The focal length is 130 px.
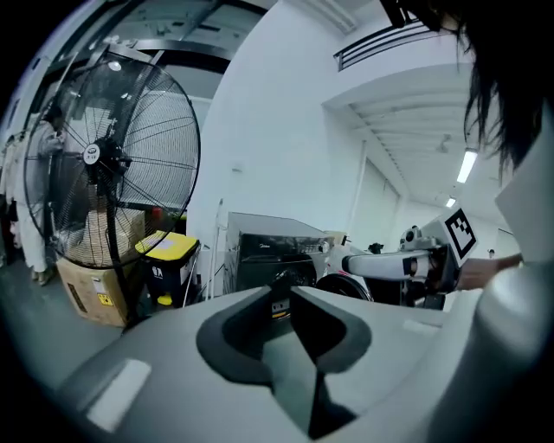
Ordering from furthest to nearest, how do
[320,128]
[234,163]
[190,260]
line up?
[320,128]
[234,163]
[190,260]

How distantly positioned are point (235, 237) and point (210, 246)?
2.340 feet

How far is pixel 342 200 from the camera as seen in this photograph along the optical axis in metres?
1.88

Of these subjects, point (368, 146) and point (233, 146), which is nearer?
point (233, 146)

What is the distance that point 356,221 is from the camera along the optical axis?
245.3 cm

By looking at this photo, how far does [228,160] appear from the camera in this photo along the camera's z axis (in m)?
1.03

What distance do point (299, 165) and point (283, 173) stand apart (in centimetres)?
22.2

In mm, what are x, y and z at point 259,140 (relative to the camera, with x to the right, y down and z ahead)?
(-183, -786, 1103)

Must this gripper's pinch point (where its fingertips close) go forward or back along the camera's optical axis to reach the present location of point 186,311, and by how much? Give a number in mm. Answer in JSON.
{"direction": "back", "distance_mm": 50}

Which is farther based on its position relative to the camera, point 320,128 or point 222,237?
point 320,128

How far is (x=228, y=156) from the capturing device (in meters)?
1.02

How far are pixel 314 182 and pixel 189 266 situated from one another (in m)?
1.57

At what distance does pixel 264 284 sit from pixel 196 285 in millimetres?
941

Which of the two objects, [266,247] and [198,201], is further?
[198,201]

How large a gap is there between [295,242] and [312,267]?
24.8 centimetres

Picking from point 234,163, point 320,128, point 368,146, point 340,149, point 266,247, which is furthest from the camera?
point 368,146

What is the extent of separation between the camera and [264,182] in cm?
123.8

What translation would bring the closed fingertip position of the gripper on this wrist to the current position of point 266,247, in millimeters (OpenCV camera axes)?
(-63, 52, 453)

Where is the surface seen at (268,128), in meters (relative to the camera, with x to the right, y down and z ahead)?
(-0.097, -0.931, 1.105)

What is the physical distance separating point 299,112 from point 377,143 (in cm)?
179.9

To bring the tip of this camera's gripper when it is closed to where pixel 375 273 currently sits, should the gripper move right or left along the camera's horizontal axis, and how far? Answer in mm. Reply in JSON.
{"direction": "right", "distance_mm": 106}

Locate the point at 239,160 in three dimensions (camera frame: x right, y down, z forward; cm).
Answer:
(-35.2, -56.8, 107.6)

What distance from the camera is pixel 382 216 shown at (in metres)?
3.17

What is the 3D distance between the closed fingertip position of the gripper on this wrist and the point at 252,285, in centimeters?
54.5

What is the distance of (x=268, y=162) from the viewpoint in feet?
3.95

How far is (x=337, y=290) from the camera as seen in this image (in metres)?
0.61

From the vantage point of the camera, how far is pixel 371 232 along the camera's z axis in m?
3.02
